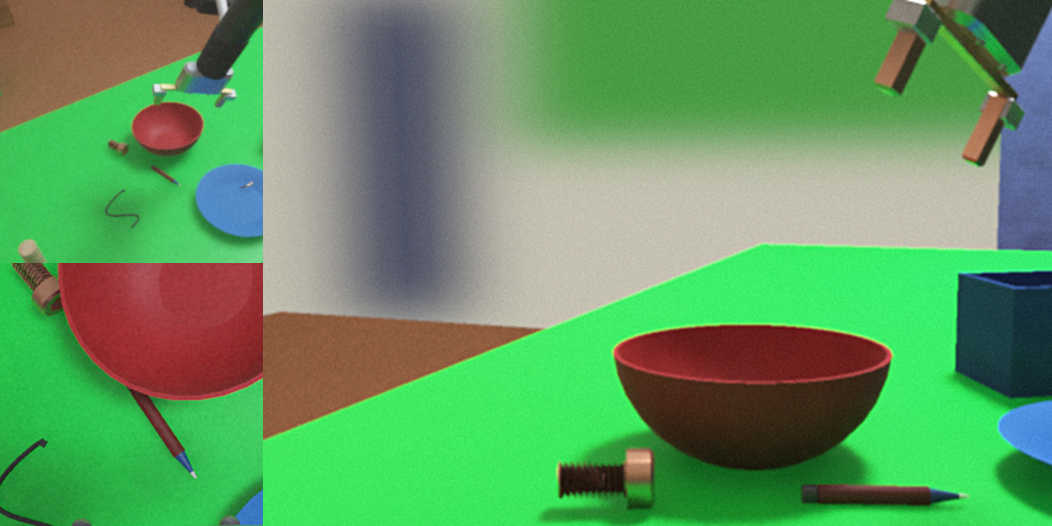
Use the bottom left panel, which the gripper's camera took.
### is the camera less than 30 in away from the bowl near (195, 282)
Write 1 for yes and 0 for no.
1

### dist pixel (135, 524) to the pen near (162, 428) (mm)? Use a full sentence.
The Euclidean distance from pixel (135, 524) to the pen near (162, 428) measures 77 mm.

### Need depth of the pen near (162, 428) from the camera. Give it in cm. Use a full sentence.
The camera is separated from the pen near (162, 428) by 35.3 cm.

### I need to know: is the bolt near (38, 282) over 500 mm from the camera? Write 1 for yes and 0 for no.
0

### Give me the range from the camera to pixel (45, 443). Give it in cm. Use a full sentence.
The z-distance from the camera to pixel (45, 443) is 39.1 cm.

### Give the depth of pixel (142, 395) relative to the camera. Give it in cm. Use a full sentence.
Pixel (142, 395) is at a depth of 35.8 cm.

